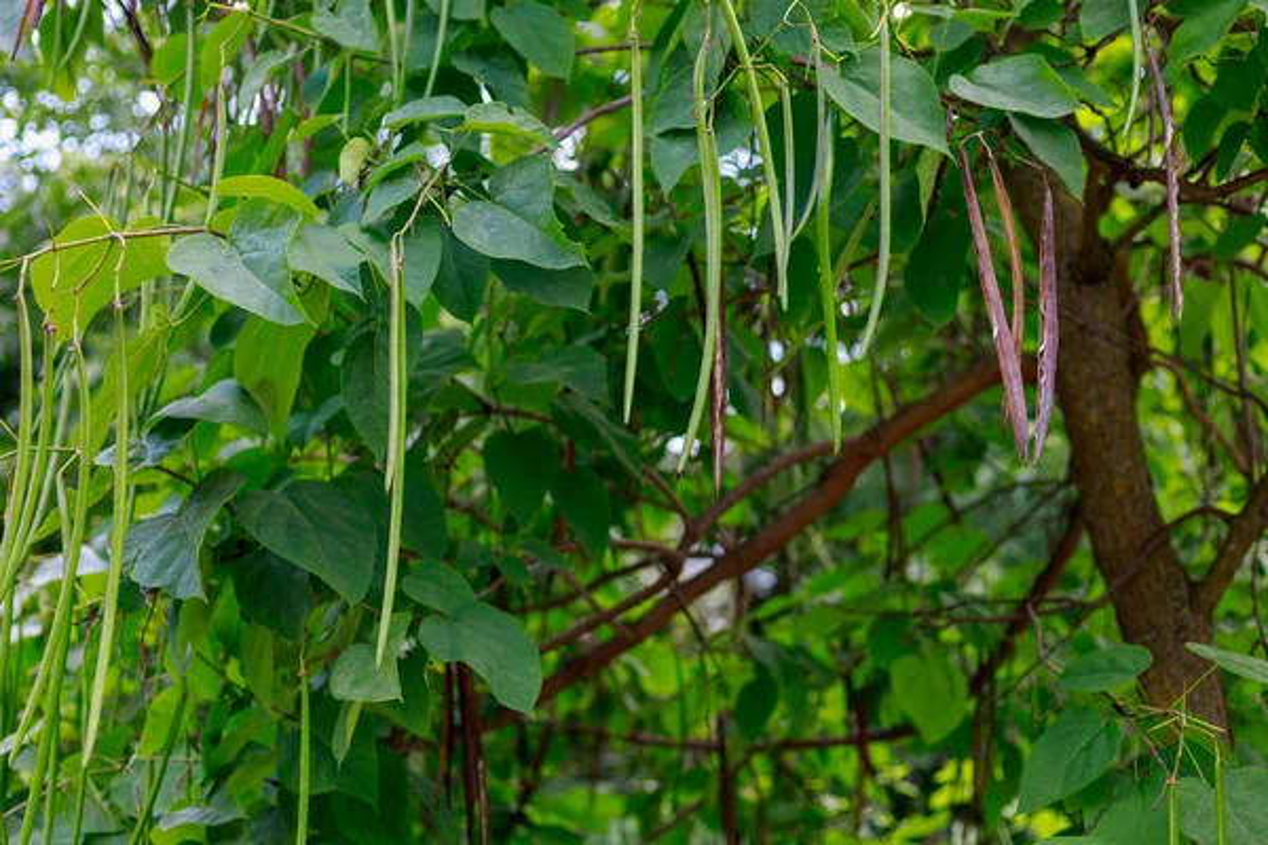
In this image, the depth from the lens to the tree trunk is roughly 7.1 ft.
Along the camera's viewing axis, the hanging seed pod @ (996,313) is 4.7 ft out.
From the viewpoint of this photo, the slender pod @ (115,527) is 4.4 ft away.
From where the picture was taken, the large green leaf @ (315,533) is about 5.3 ft away.
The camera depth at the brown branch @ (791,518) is 7.5 ft.
